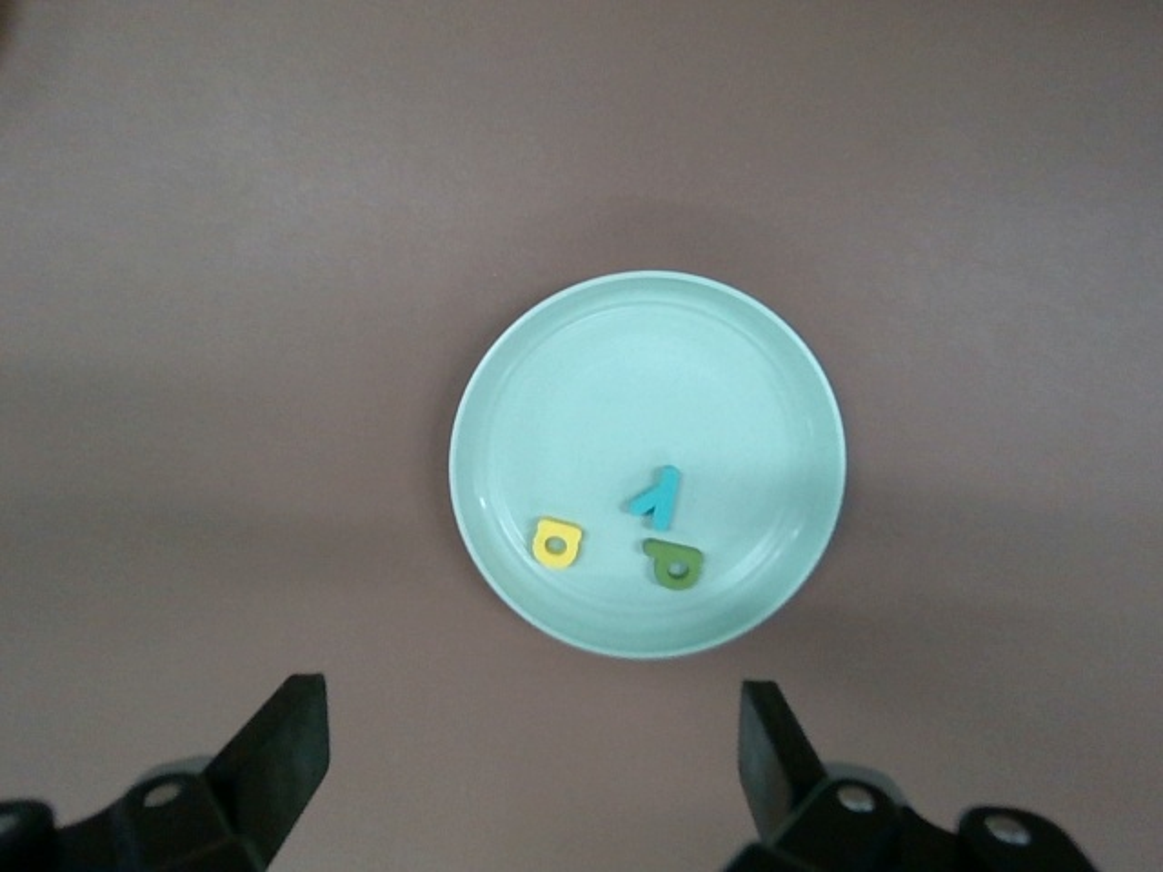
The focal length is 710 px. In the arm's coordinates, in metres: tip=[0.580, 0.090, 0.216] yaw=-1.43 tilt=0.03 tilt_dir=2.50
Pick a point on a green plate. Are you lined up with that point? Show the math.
Green plate: pixel (727, 346)
Going straight down, the gripper lands at: (569, 496)
Offset right in the image ≈ 0.081 m
Offset up in the image ≈ 0.079 m
Image right, in the arm's axes = (cos(yaw), sin(yaw)) = (cos(-1.43), sin(-1.43)) = (0.140, -0.990)
Image up, in the arm's axes = (-sin(yaw), cos(yaw)) = (0.990, 0.140)
Move = offset right × image right + offset up × image up = 0.081 × (0.140, -0.990) + 0.079 × (0.990, 0.140) = (0.090, -0.069) m
New position = tip + move = (0.580, 0.090) + (0.090, -0.069) = (0.670, 0.021) m
Distance to move = √(0.090² + (-0.069)²) = 0.113 m
Lined up (within 0.02 m)? 0.113 ≥ 0.02, so no
